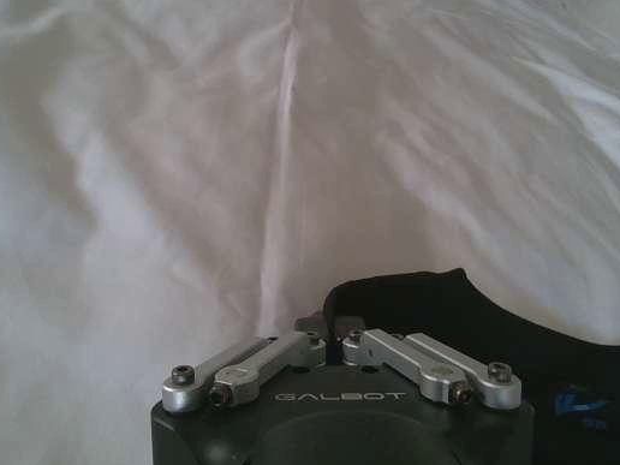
point (240, 249) range from camera - 9.6 inches.
viewer distance to point (609, 440) - 10.4 inches.
distance from camera to point (578, 262) - 14.0 inches.
viewer distance to the black cloth at (441, 302) - 11.1 inches.
est. distance the black cloth at (441, 302) to point (240, 249) - 4.9 inches.
nearer of point (165, 96) and point (343, 252) - Point (343, 252).
